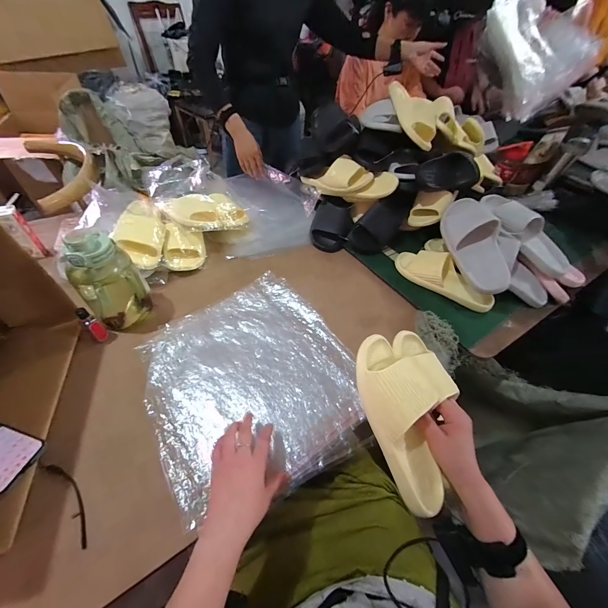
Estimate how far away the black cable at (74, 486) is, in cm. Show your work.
Edge pixels: (41, 462), (86, 549)
Actual span ≈ 14.6 cm
Span in pixels = √((86 − 41)² + (549 − 462)²) = 98 px
Focal length ≈ 280 px
Depth = focal length × actual span / span in pixels = 280 × 14.6 / 98 = 41.7 cm
